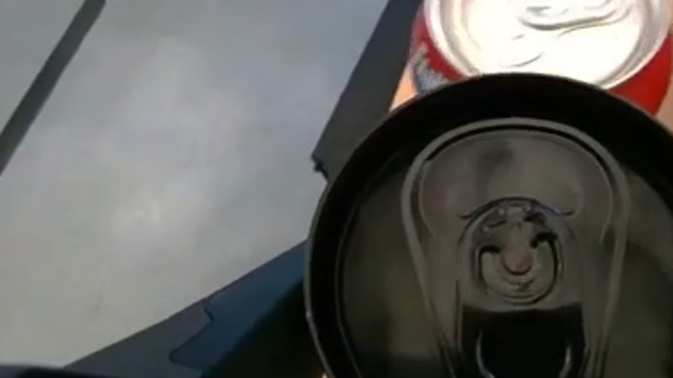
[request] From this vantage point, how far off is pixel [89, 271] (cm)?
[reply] 142cm
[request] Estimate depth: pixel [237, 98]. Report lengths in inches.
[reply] 59in
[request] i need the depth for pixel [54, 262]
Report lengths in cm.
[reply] 145cm
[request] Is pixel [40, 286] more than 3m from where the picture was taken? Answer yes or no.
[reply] no
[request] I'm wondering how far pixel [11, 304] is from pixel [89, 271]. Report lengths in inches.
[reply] 7in
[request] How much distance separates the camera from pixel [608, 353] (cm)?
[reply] 7cm
